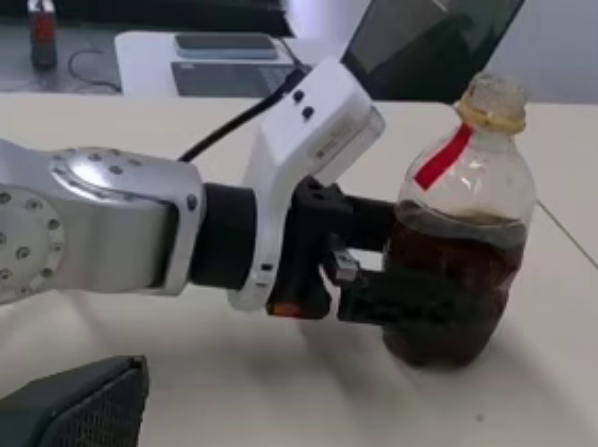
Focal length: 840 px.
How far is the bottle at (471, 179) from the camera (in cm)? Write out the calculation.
Real size ≈ 14.4 cm
Edges: (428, 364), (496, 76)
Size in the image = √((496 − 428)² + (364 − 76)²) = 296 px
Depth = focal length × real size / size in the image = 840 × 14.4 / 296 = 40.9 cm
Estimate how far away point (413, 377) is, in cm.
42.1
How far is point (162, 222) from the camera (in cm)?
35.3
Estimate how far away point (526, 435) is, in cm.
40.0
